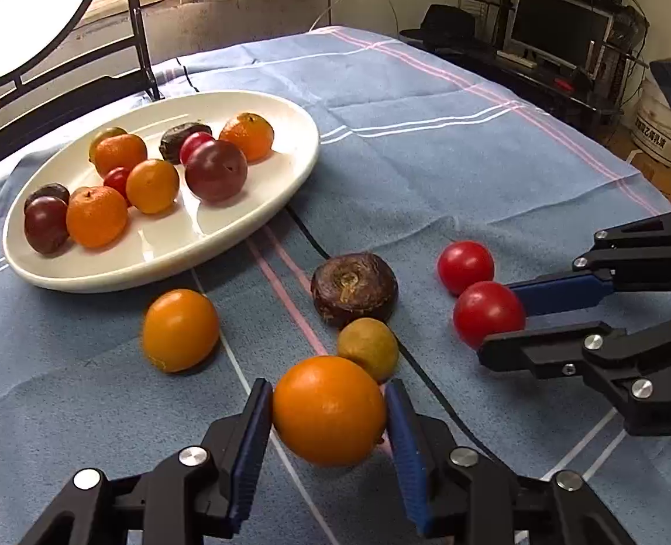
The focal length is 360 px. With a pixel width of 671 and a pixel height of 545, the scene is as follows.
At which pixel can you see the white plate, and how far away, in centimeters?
(286, 191), 19.2 centimeters

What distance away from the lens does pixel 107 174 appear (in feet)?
0.717

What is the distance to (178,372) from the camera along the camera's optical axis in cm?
15.3

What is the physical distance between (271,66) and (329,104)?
19.4cm

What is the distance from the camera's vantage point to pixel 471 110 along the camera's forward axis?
36.9 cm

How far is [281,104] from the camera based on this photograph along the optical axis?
0.939 feet

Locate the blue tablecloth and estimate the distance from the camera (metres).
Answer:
(450, 162), 0.286 metres

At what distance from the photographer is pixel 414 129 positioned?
0.326 m

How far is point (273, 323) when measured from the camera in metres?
0.174

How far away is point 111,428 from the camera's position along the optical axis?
0.129m

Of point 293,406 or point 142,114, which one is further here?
point 142,114

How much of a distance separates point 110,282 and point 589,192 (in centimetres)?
36.8

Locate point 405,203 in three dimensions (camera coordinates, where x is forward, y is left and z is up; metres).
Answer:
(0.241, -0.048, 0.048)

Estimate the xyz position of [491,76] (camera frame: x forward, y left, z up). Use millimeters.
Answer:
(957, -498, 637)

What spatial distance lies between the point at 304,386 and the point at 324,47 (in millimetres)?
631

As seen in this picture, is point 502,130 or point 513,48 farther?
point 513,48

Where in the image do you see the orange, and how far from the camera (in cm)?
(330, 410), 10.0 cm

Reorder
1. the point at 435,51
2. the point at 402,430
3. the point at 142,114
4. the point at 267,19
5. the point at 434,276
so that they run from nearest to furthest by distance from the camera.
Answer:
1. the point at 402,430
2. the point at 434,276
3. the point at 142,114
4. the point at 267,19
5. the point at 435,51

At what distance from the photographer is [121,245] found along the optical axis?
20.3 centimetres

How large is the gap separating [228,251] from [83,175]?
19.1 centimetres
